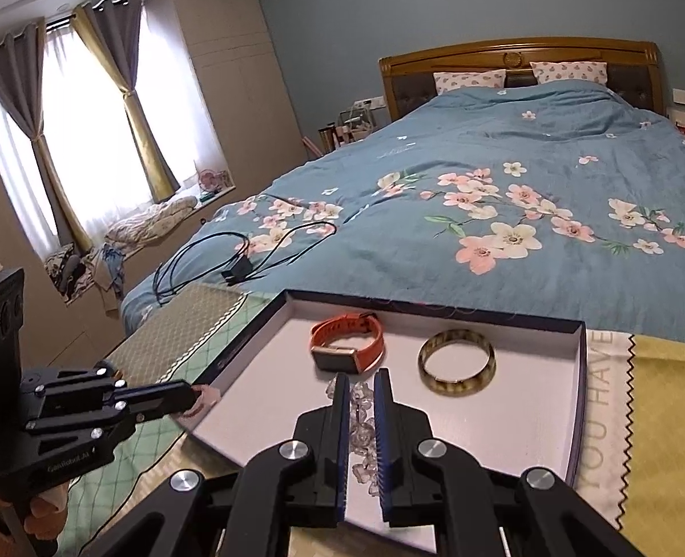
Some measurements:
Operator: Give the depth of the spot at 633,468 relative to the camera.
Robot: 13.7cm
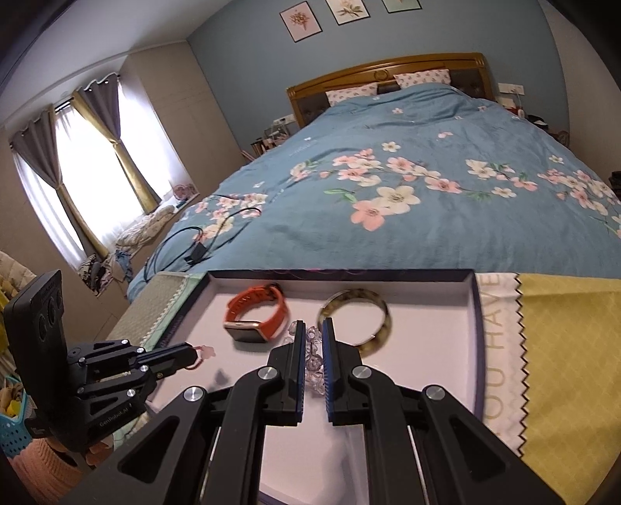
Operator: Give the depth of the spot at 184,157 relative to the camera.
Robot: 199.1cm
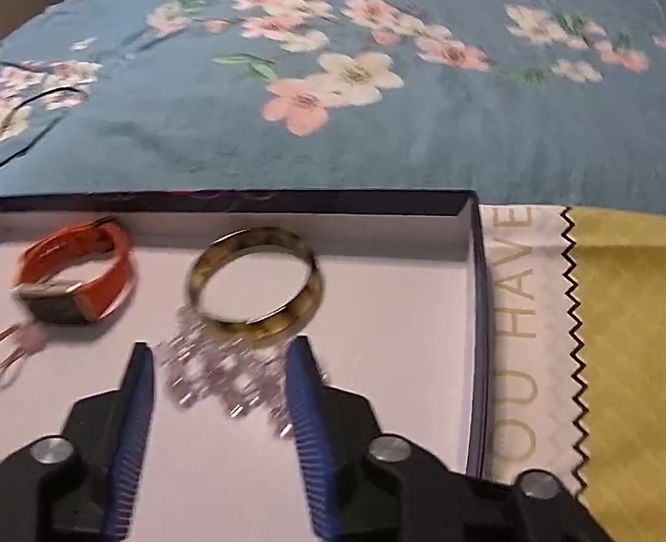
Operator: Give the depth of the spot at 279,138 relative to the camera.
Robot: 42.6cm
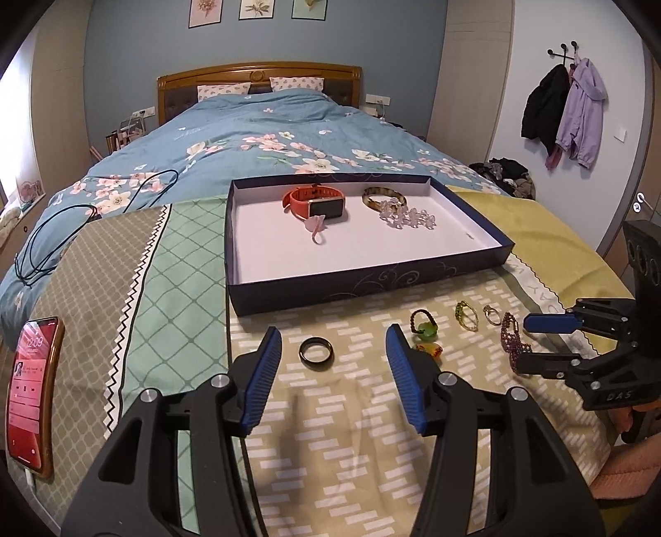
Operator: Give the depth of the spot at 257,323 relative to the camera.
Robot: 17.3cm
